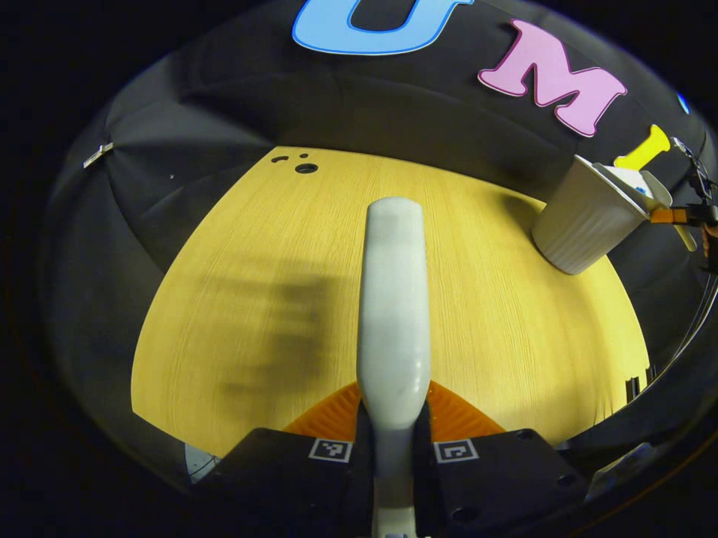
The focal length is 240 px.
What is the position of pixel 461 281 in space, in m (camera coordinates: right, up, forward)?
(0.161, -0.022, 0.350)

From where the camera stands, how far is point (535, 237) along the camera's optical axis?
43.7 centimetres

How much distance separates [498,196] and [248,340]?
67.8cm

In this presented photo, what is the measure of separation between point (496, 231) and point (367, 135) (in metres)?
0.422

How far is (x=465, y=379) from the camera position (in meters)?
0.247

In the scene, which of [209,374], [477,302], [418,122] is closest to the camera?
[209,374]

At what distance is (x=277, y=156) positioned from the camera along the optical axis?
1.857 feet

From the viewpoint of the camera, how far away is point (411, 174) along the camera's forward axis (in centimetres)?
55.7

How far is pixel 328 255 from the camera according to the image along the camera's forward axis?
14.07 inches

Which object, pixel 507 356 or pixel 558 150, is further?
pixel 558 150

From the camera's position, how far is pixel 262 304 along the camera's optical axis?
0.968 feet

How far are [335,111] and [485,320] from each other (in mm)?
606

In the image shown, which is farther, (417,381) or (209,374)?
(209,374)

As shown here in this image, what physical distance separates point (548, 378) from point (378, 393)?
333mm

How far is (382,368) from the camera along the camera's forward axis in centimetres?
9.9

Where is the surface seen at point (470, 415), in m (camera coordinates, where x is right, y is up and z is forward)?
(0.050, -0.080, 0.084)

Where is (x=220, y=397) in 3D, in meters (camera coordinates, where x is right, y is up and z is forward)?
(-0.170, -0.166, 0.208)

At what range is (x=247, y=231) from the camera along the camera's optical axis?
376 millimetres

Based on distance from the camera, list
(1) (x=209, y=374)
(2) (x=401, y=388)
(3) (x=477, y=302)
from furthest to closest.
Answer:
(3) (x=477, y=302), (1) (x=209, y=374), (2) (x=401, y=388)

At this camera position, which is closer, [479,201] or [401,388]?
[401,388]

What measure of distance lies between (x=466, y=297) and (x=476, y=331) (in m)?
0.062

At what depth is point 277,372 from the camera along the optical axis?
240mm

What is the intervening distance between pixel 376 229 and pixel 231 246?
12.14 inches
